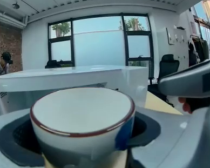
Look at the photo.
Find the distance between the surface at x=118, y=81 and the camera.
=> That's 0.24 meters.
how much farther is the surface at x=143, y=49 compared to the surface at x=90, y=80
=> The surface at x=143, y=49 sits 2.24 meters further back.
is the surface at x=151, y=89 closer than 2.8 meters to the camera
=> yes
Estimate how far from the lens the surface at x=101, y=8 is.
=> The camera is 1.78 meters from the surface at x=101, y=8.
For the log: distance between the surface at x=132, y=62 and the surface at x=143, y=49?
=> It's about 0.56 meters.
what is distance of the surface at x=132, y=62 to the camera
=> It's about 2.50 meters away.
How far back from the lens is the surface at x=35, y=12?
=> The camera is 1.34 meters from the surface at x=35, y=12.
